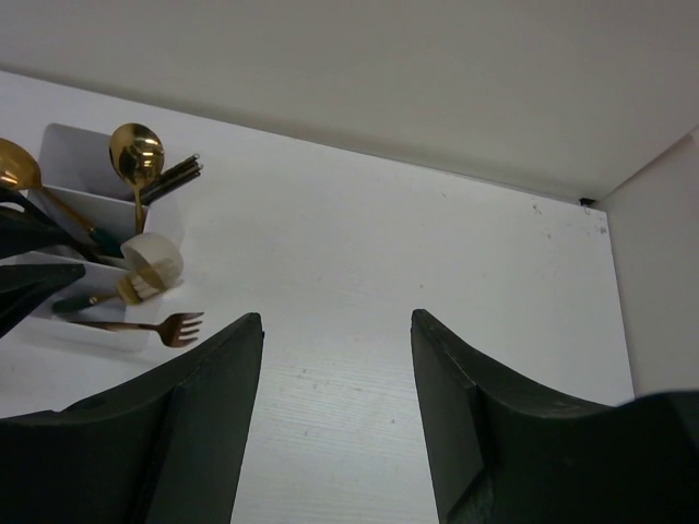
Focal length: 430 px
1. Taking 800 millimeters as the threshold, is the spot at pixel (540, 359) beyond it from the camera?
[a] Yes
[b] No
[b]
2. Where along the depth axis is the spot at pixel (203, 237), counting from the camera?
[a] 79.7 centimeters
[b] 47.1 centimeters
[b]
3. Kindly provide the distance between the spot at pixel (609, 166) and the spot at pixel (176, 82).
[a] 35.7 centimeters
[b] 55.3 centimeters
[b]
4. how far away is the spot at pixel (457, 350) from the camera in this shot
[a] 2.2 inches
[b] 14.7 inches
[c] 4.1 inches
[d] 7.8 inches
[c]
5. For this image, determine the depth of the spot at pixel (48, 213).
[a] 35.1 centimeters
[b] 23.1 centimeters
[a]
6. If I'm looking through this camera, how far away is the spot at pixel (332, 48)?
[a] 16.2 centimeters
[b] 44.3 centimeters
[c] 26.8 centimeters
[b]
